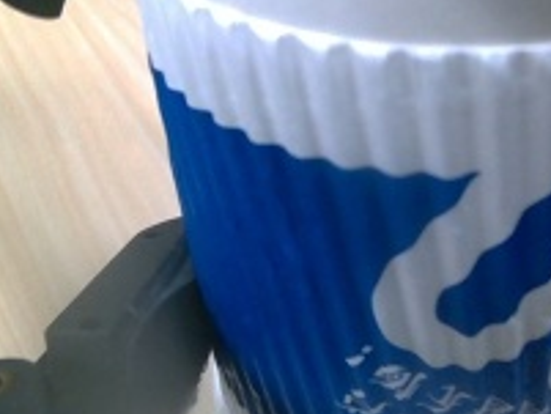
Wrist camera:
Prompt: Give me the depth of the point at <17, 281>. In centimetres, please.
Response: 31 cm

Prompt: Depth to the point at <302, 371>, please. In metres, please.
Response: 0.07 m

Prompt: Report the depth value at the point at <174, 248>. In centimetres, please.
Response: 8 cm

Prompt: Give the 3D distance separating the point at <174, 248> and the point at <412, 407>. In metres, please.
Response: 0.04 m

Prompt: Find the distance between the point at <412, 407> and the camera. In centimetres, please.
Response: 6 cm

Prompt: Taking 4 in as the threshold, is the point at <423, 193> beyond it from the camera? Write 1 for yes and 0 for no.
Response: 0

